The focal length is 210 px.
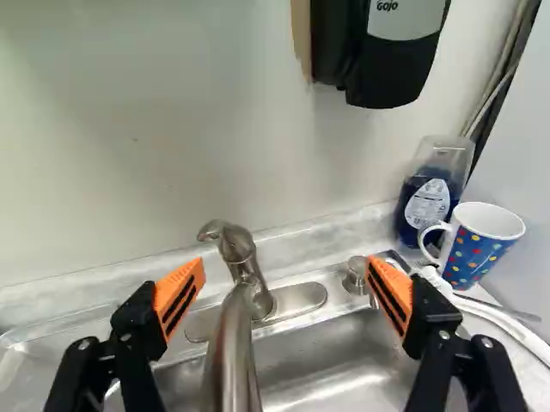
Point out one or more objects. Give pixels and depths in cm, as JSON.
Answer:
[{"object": "blue soap bottle", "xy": [430, 193], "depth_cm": 33.8}, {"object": "dispenser", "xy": [381, 51], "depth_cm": 18.7}, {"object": "faucet", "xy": [231, 348], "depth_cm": 14.3}]

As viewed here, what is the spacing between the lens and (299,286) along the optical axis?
396mm

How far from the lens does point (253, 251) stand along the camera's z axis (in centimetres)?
27.7

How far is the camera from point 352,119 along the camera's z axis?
314 mm

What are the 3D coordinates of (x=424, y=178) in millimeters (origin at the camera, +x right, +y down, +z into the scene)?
(231, -58, 335)

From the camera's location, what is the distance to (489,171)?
12.77 inches

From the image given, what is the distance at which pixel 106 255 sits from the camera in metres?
0.36

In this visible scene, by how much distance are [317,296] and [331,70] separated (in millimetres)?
348

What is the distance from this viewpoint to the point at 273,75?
25.8 cm

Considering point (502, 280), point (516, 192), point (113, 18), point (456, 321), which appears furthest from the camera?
point (502, 280)

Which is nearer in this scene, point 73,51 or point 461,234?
point 73,51

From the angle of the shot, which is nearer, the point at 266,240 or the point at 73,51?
the point at 73,51

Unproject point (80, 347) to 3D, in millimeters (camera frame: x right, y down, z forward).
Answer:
(-100, 65, 97)

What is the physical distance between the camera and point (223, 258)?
10.63 inches

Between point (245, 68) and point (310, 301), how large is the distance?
0.37 m

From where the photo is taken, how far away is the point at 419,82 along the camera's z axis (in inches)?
8.35

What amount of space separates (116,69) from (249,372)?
1.061ft

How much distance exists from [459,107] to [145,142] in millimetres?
490
